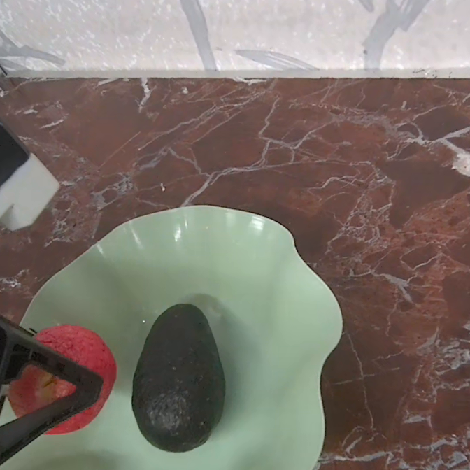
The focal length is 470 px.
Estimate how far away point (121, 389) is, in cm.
34.7
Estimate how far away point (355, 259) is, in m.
0.36
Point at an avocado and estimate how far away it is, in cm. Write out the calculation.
Position in the image: (181, 375)
Edges: (171, 451), (188, 304)
Apparent size = sqrt((188 - 171)^2 + (451 - 304)^2) = 148 px
True size ≈ 9.0 cm
Distance = focal length * true size / apparent size = 470 * 9.0 / 148 = 28.6 cm
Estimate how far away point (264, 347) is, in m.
0.33
